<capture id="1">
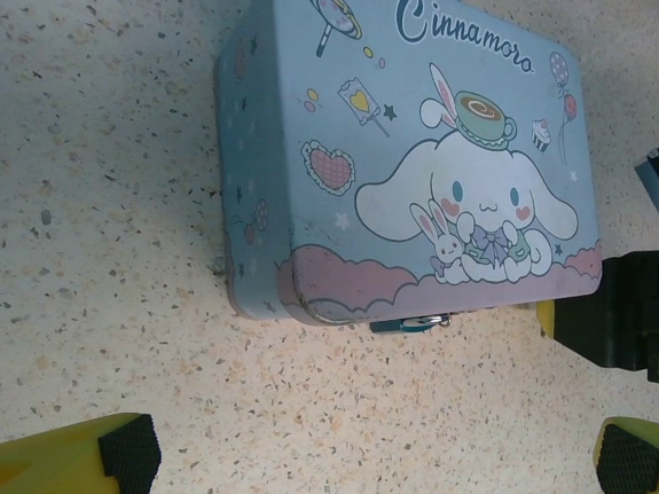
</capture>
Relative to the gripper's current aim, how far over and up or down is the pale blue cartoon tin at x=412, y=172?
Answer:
1.4cm right, 3.2cm up
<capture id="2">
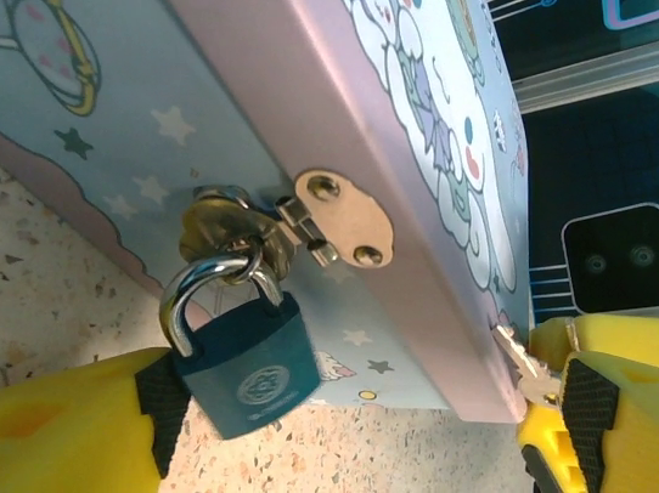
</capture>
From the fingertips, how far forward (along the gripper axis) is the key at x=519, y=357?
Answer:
1.4cm
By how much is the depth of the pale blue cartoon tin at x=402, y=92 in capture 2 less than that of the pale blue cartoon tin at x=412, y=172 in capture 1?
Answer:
8.9cm
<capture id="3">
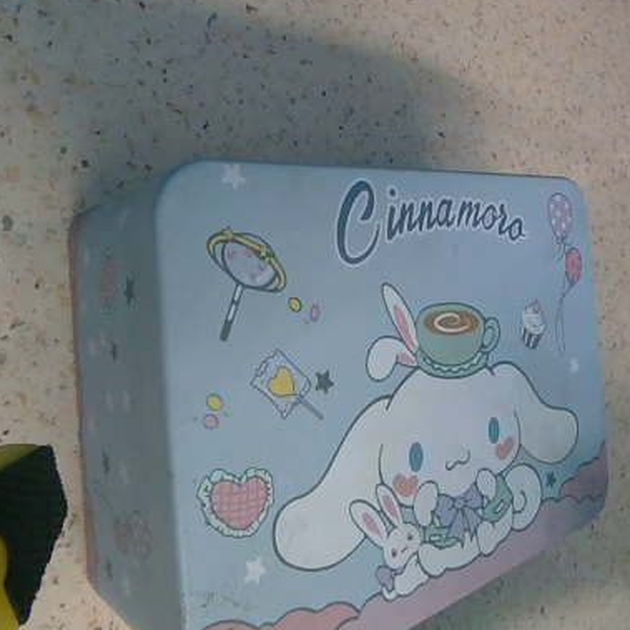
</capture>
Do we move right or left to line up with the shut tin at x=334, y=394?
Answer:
left
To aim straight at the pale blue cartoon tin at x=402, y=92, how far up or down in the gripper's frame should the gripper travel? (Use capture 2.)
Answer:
5.4cm up
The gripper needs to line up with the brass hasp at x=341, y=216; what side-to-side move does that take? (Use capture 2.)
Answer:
0.5cm left
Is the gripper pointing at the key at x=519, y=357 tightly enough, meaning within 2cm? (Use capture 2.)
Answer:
no
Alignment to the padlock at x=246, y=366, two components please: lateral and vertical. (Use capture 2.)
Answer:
2.2cm left, 1.0cm up
